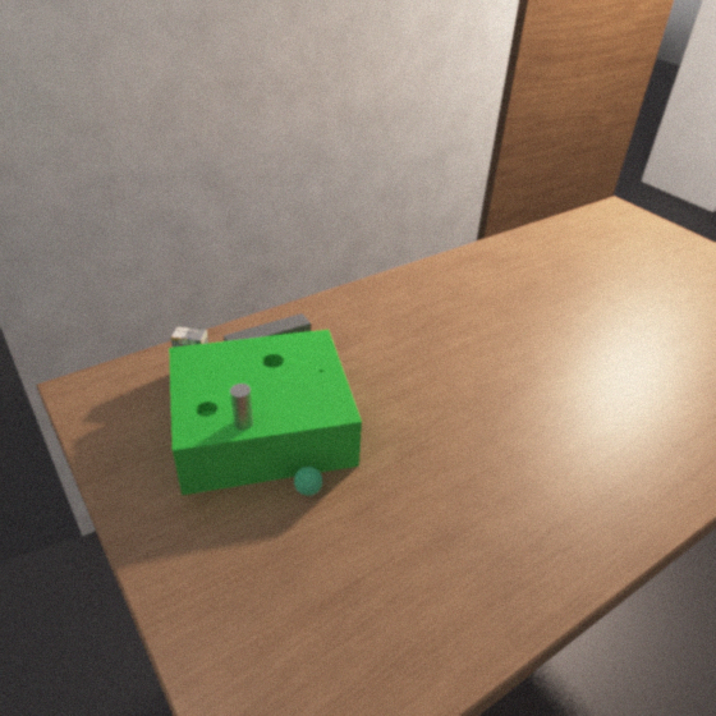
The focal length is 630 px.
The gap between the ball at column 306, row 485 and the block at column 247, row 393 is 0.6 cm.
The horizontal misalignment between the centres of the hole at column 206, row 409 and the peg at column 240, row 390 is 4.0 cm.
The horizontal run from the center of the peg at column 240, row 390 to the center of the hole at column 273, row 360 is 9.2 cm.
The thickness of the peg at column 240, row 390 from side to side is 1.7 cm.
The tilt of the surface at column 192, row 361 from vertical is 90 deg.
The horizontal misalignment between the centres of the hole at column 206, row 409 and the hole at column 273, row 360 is 9.1 cm.
